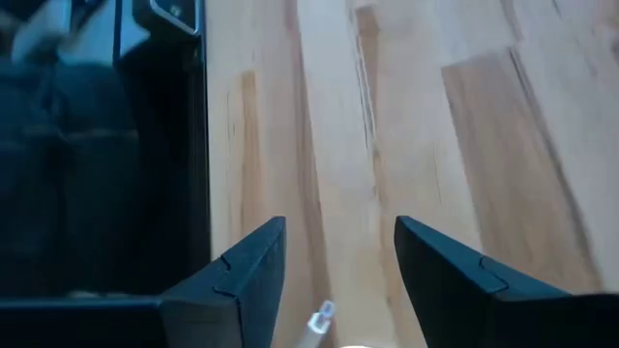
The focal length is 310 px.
For the spot at pixel (x=180, y=195) versus the spot at pixel (x=521, y=240), the deeper object is the spot at pixel (x=180, y=195).
In the real scene, the spot at pixel (x=354, y=45) and the spot at pixel (x=521, y=240) are separated by 15.7 centimetres, point to point.
From the lens, the spot at pixel (x=479, y=32) is about 18.0 centimetres away.
The spot at pixel (x=225, y=174) sits 25.0 centimetres from the camera.
The spot at pixel (x=218, y=264) sits 7.0 centimetres from the camera.
The spot at pixel (x=446, y=34) lies at roughly 18.9 centimetres from the camera.
The camera sees the spot at pixel (x=354, y=45) at a depth of 21.7 centimetres.
